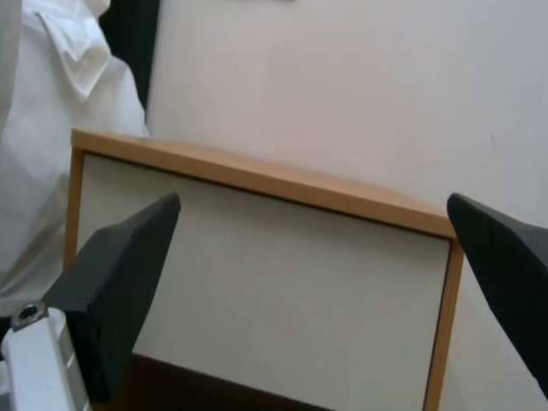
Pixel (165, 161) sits 299 mm from the camera.
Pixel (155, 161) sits 301 mm from the camera.
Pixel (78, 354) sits 72 mm from the camera.
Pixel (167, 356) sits 332 mm from the camera.
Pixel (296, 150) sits 621 mm from the camera.
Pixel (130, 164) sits 316 mm from the camera.
